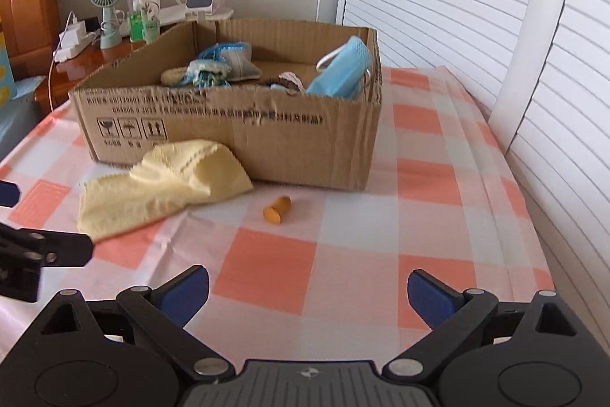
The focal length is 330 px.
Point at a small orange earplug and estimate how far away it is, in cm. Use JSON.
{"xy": [277, 210], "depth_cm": 23.0}
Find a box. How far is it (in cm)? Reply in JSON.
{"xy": [241, 130], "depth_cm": 22.2}
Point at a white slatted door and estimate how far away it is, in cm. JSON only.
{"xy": [542, 24], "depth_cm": 27.0}
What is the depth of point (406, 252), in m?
0.219
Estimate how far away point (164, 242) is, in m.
0.209
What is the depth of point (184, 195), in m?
0.225
